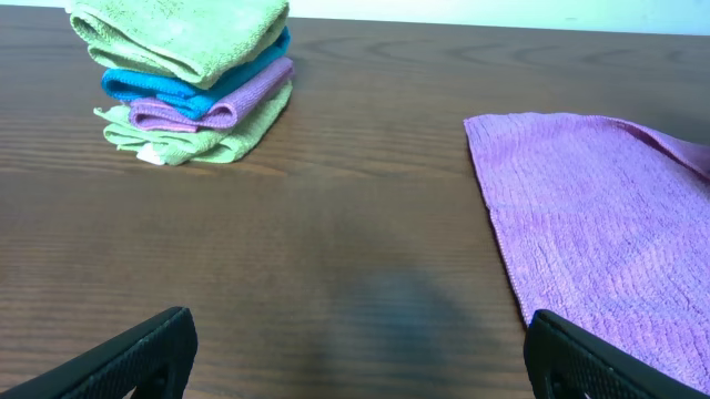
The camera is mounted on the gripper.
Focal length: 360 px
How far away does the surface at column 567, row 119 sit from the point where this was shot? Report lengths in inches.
15.4 inches.

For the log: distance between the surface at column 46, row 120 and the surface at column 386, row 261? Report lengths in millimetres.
359 millimetres.

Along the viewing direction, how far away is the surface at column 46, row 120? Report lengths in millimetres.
349 millimetres.

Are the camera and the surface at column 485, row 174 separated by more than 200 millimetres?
Yes.

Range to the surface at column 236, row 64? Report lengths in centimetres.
28.4 centimetres.

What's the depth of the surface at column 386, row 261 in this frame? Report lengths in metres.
0.260 metres.

